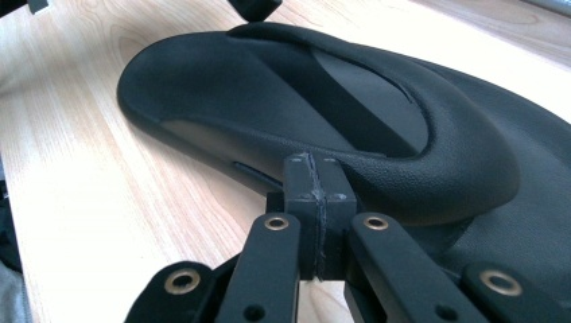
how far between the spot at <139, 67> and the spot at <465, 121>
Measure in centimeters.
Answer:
About 20.8 centimeters.
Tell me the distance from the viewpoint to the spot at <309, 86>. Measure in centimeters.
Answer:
Somewhere near 16.4 centimeters.
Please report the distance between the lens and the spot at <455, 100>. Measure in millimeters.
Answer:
About 98 millimeters from the camera.
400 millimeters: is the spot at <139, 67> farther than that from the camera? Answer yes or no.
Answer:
No
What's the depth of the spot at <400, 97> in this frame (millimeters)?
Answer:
Approximately 116 millimeters.
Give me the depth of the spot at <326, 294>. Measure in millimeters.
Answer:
Depth: 136 millimeters.
